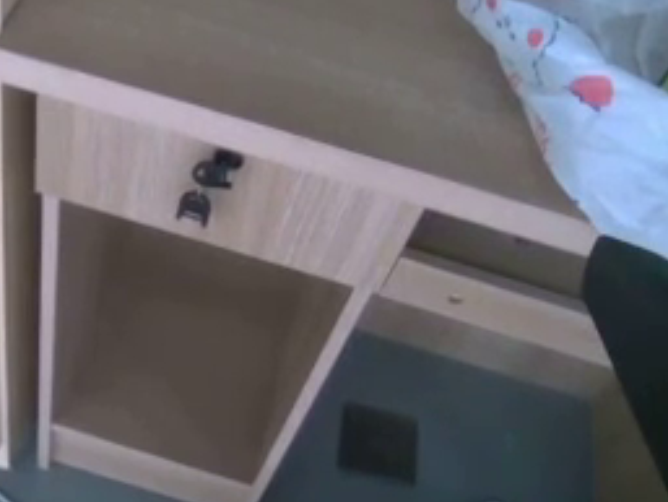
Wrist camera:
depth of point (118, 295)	1117 mm
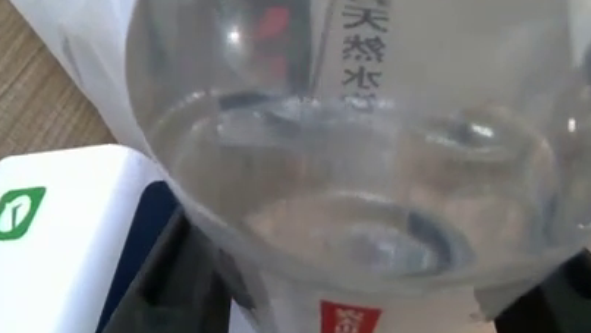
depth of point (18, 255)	127 mm
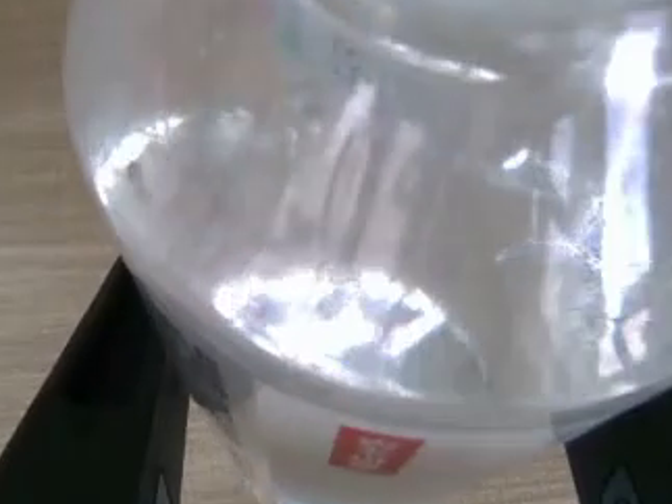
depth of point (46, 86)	262 mm
